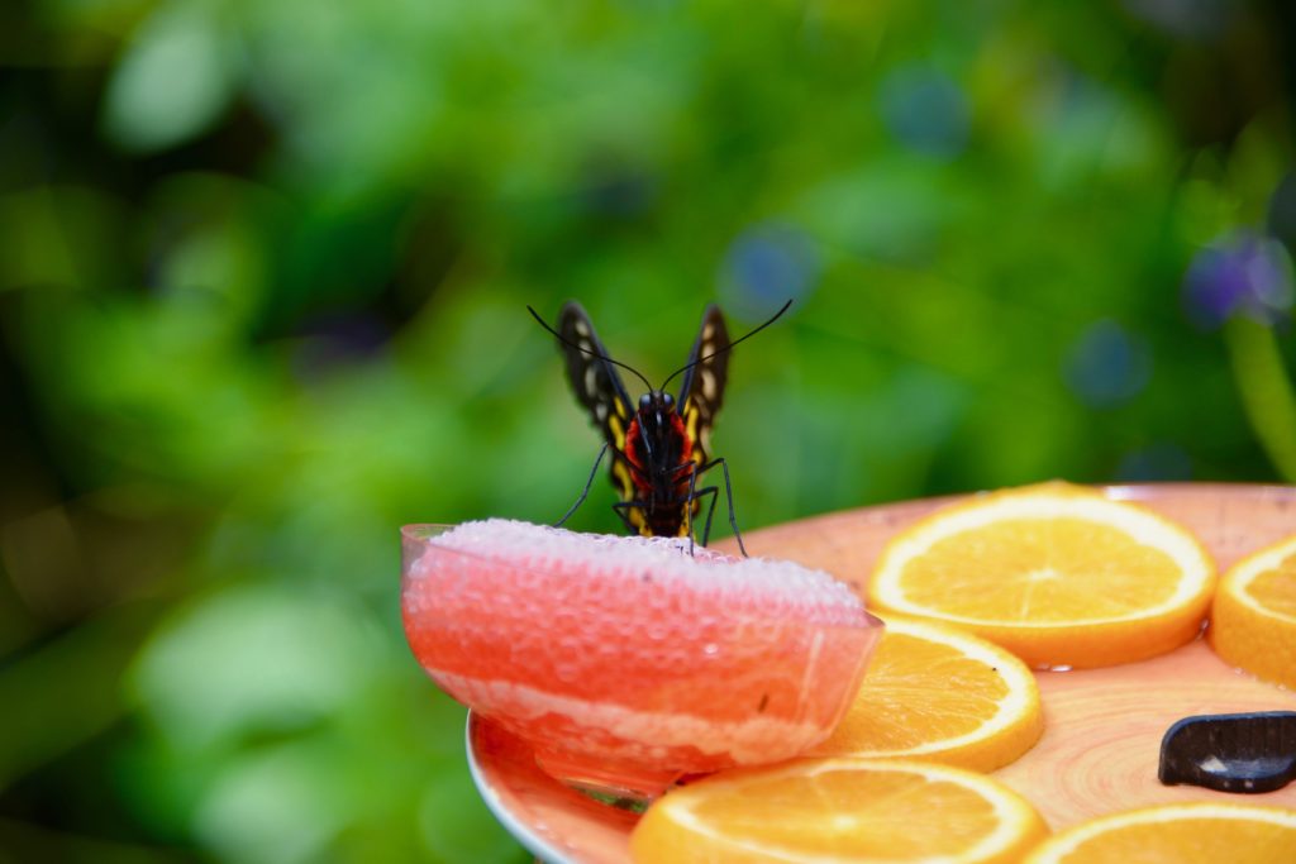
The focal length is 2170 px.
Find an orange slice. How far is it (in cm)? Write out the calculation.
Location: (1053, 577)
Opposite edges: (878, 561), (1213, 587)
Apparent size = sqrt((1213 - 878)^2 + (587 - 561)^2) = 336 px
Real size: about 7.0 cm
Distance from the camera = focal length * real size / apparent size = 2170 * 7.0 / 336 = 45.2 cm
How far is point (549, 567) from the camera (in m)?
0.362
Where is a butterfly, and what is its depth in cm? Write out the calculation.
Location: (654, 425)
Opposite edges: (577, 304), (691, 539)
Apparent size = sqrt((691 - 577)^2 + (539 - 304)^2) = 261 px
Real size: about 5.7 cm
Distance from the camera = focal length * real size / apparent size = 2170 * 5.7 / 261 = 47.4 cm
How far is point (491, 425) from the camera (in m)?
0.651
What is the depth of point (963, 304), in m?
0.664
